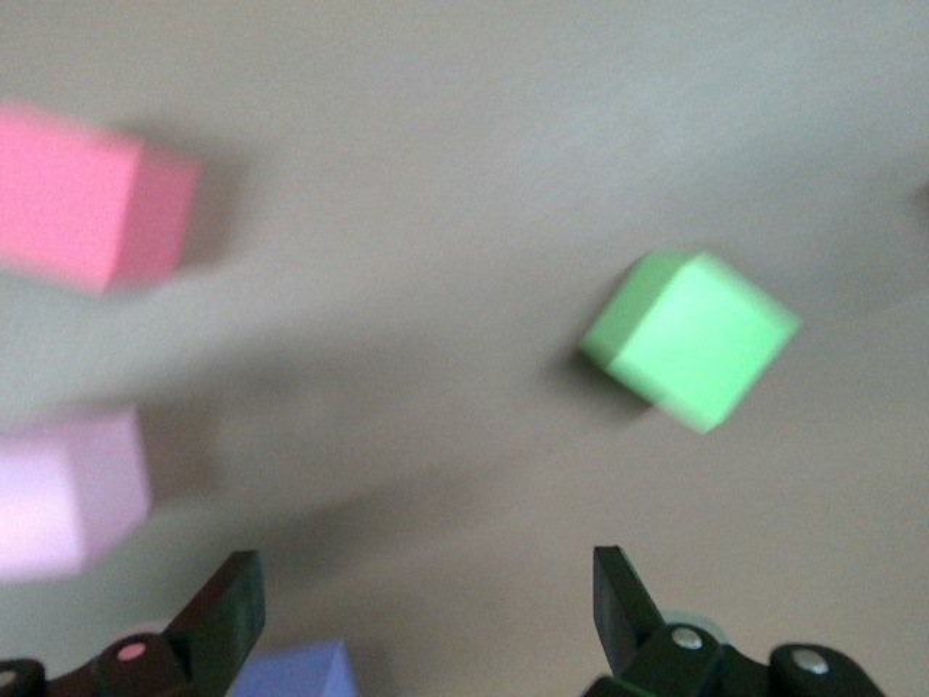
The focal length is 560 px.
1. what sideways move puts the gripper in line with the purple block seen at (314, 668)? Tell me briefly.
It comes to 7.5 centimeters left.
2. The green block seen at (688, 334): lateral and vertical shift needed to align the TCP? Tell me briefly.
Shift it 11.1 centimeters right and 5.6 centimeters up.
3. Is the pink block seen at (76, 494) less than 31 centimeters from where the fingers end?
Yes
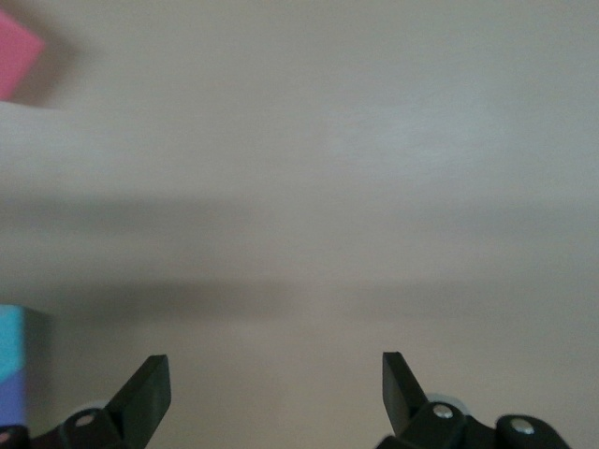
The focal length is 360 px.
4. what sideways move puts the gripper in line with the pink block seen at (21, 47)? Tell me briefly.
It comes to 19.6 centimeters left.
